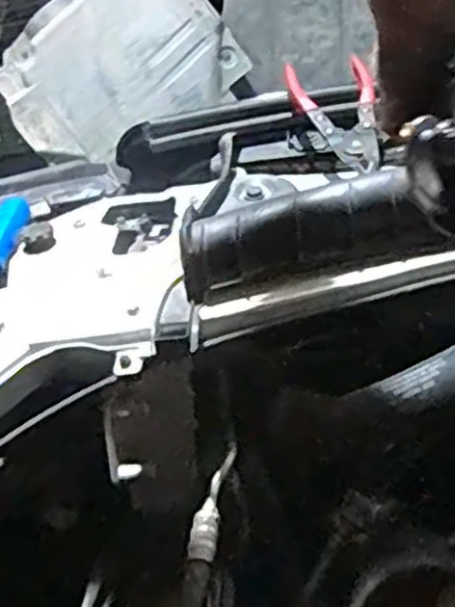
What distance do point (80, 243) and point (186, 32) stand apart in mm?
862

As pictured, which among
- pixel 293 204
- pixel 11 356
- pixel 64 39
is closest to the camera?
pixel 293 204

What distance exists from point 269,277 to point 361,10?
3.296ft

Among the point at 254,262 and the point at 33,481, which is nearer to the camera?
the point at 254,262

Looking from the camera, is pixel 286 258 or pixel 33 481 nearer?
pixel 286 258

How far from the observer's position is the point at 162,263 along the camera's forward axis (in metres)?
0.60

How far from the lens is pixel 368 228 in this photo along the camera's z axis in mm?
487

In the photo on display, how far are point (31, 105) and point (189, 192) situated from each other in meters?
0.84

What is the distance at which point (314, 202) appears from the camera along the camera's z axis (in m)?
0.47

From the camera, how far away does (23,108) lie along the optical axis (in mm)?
1374

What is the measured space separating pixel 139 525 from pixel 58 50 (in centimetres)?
102.6

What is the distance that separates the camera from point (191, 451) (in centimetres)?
56.8

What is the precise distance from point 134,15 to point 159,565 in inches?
40.83

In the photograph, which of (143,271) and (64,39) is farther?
(64,39)

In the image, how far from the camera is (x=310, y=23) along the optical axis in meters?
1.33

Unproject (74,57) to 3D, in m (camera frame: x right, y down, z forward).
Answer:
(-0.287, -0.463, 1.333)

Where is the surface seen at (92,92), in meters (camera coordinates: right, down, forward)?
(-0.255, -0.400, 1.347)

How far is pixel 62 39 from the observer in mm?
1326

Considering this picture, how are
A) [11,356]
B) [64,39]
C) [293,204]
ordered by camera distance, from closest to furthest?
[293,204] < [11,356] < [64,39]

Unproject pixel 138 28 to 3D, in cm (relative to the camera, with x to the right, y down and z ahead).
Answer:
(-16.7, -51.0, 129.9)

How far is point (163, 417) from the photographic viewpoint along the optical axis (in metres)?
0.57

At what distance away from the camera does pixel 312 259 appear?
1.606 feet

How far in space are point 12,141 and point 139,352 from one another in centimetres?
126.5
